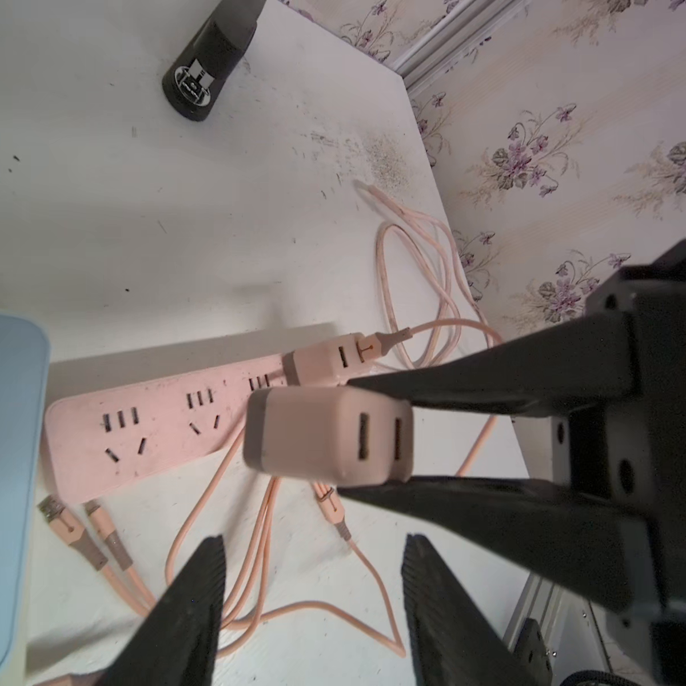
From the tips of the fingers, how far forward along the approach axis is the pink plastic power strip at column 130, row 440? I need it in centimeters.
8.3cm.

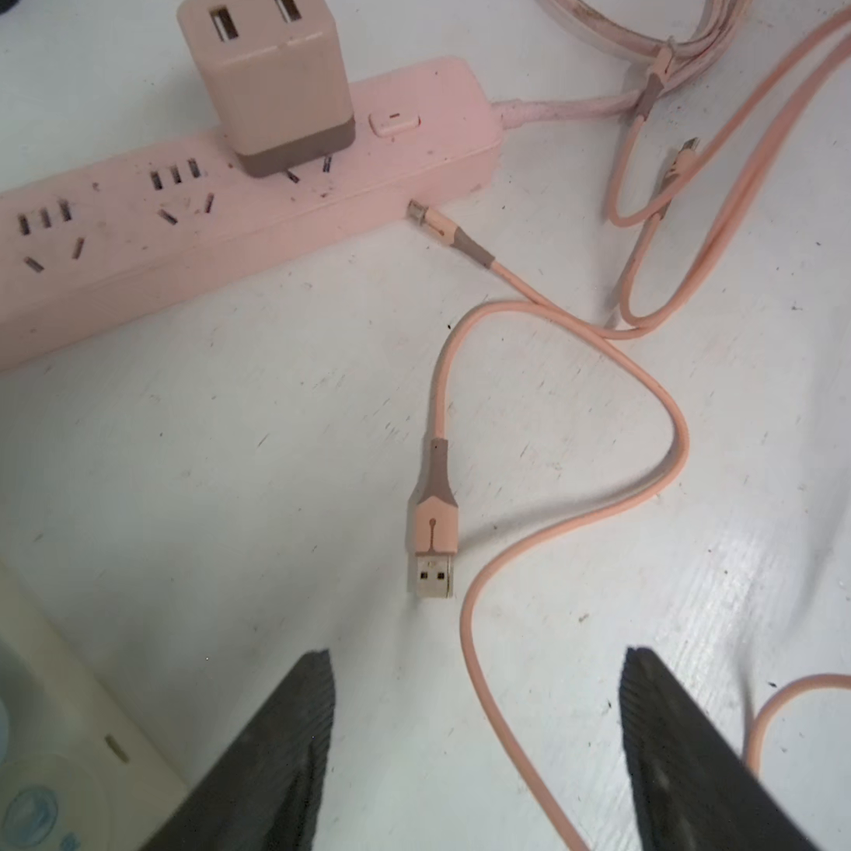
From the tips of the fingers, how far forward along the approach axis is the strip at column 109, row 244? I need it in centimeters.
10.9cm.

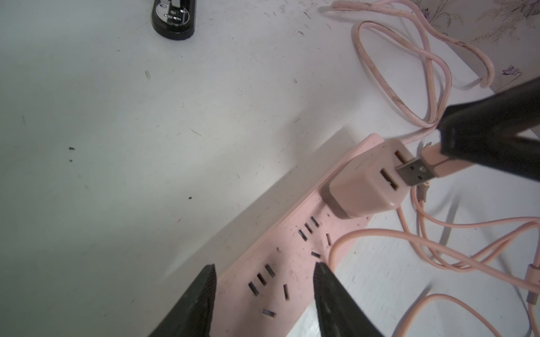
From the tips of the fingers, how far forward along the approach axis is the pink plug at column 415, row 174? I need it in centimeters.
2.6cm.

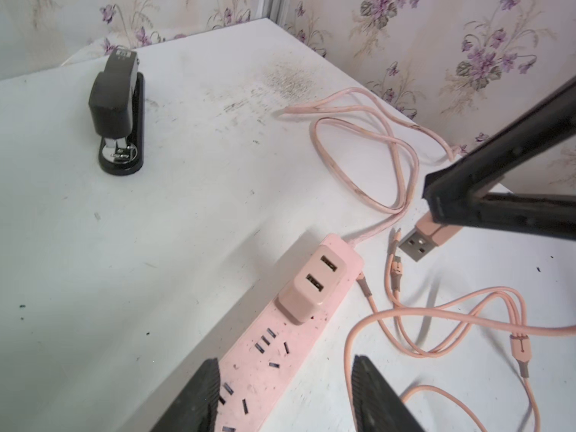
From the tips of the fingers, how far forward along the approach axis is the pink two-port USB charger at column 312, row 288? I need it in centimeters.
6.5cm.

